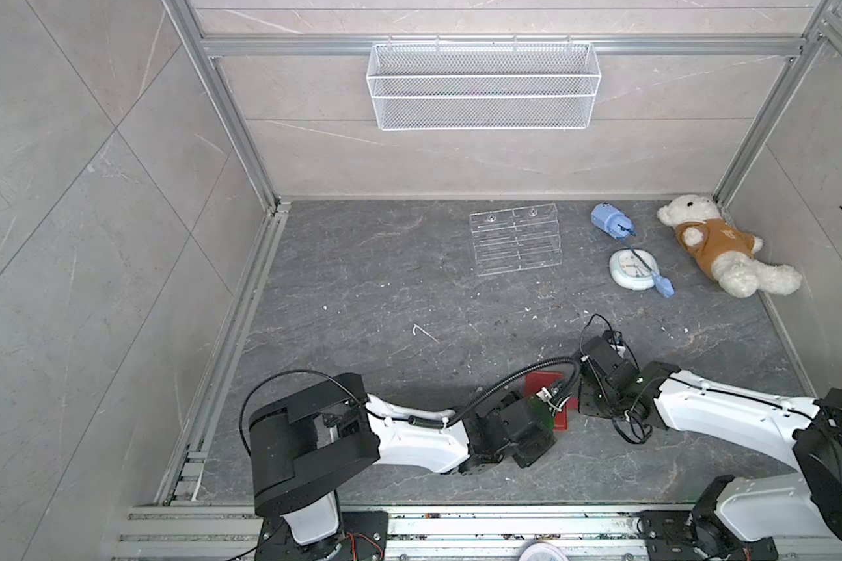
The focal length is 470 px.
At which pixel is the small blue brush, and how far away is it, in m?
(663, 284), 1.011 m
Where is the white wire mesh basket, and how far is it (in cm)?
(410, 94), 95.6 cm
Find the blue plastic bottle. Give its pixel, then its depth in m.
(613, 221), 1.105 m
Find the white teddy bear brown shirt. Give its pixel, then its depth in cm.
(730, 256), 101.1 cm
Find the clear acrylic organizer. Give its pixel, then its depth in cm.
(522, 238), 110.1 cm
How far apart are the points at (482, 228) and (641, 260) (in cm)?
36.1
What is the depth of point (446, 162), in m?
1.182
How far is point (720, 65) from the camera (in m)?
0.992
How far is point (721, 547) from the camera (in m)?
0.654
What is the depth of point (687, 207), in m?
1.111
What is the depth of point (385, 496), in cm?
79.1
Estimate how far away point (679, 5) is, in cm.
89.3
